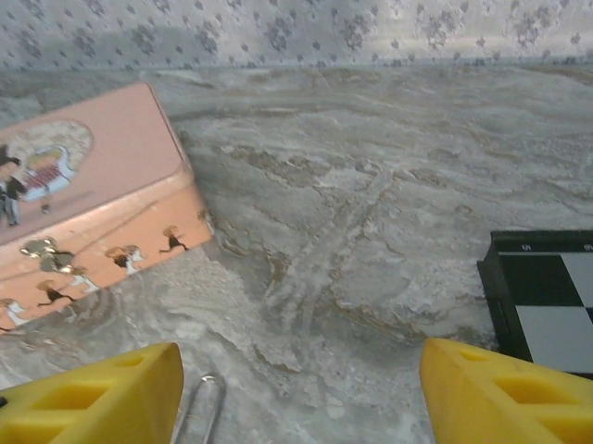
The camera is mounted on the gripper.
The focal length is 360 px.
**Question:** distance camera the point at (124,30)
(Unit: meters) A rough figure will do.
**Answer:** 0.59 meters

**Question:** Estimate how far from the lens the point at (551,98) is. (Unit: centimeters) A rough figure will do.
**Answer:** 42 centimeters

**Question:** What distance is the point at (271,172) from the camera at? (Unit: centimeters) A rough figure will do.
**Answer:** 39 centimeters

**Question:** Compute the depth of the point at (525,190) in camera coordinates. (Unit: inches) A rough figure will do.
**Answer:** 13 inches

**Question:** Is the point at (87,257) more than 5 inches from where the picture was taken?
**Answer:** Yes

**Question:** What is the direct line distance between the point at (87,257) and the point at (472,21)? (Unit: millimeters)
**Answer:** 537 millimeters

